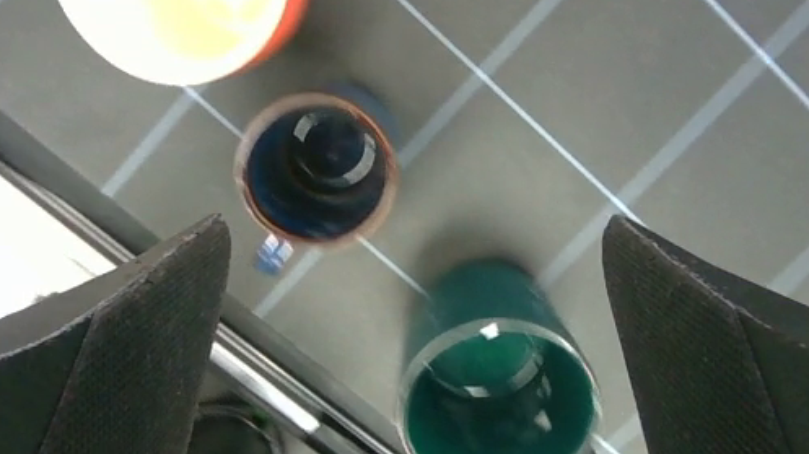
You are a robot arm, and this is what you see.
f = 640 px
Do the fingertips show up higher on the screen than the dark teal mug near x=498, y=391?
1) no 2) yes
2
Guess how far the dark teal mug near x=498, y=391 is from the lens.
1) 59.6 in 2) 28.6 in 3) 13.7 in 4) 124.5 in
3
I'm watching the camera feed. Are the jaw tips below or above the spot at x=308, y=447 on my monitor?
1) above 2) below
1
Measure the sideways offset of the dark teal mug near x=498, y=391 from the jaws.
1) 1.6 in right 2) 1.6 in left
1
